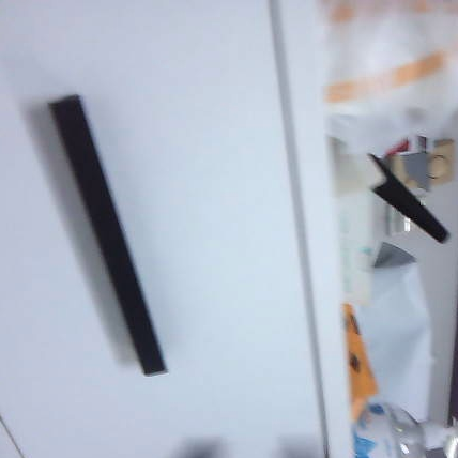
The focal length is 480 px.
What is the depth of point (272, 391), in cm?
31.4
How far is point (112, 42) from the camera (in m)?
0.21
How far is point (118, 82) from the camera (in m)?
0.21
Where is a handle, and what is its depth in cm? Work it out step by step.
Location: (107, 235)
Edges: (63, 97), (151, 374)
Size in the image = sqrt((151 - 63)^2 + (374 - 97)^2) = 291 px
True size ≈ 15.0 cm
Depth = focal length * true size / size in the image = 480 * 15.0 / 291 = 24.7 cm
